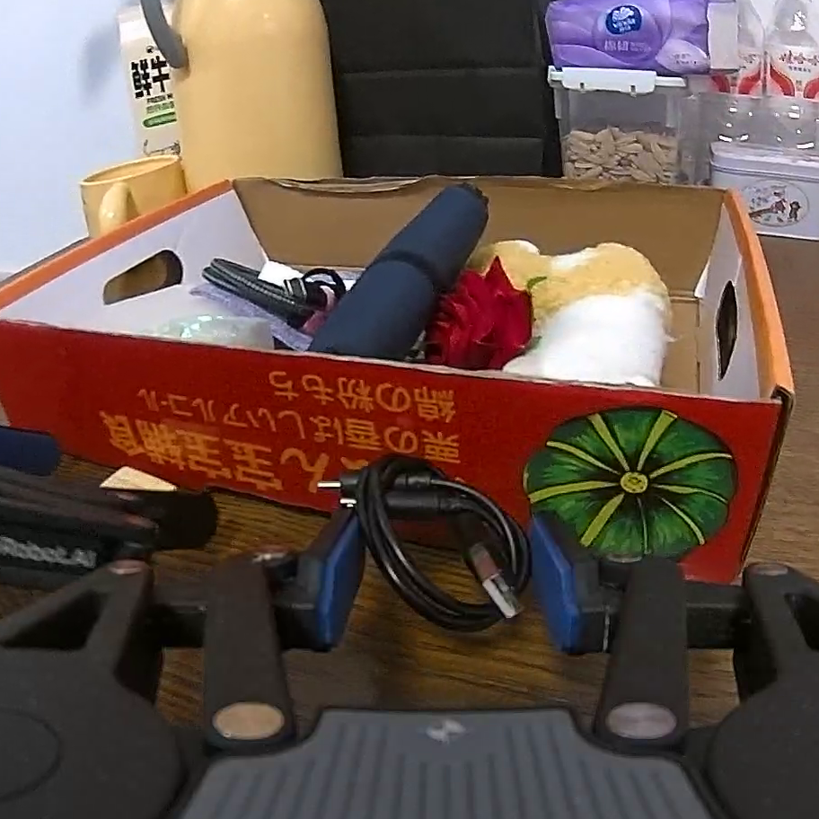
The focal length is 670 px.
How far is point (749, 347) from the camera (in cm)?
20.6
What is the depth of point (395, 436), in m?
0.194
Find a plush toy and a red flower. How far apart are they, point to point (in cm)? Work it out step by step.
Plush toy: at (598, 304), depth ≈ 25.5 cm
Red flower: at (479, 329), depth ≈ 23.3 cm
Gap in the image plane ≈ 4.9 cm
Depth gap = 25.5 - 23.3 = 2.2 cm
Straight-line distance = √(gap in the image plane² + depth gap²) = √(4.9² + 2.2²) = 5.4 cm
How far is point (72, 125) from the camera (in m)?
0.869
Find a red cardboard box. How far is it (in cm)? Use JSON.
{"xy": [663, 471], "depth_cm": 17.0}
